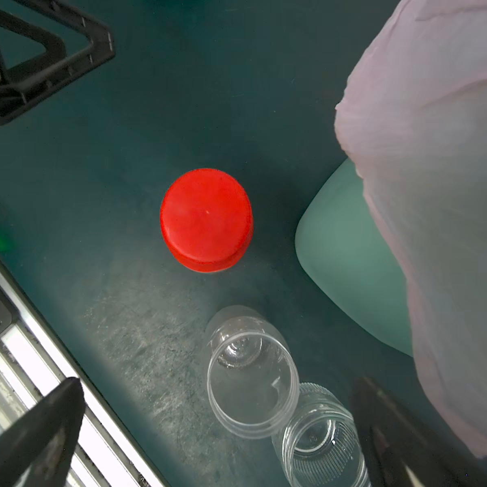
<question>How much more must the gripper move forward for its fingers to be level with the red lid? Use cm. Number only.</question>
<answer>11.4</answer>
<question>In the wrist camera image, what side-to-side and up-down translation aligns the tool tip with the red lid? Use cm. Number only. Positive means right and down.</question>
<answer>-0.6, -1.2</answer>
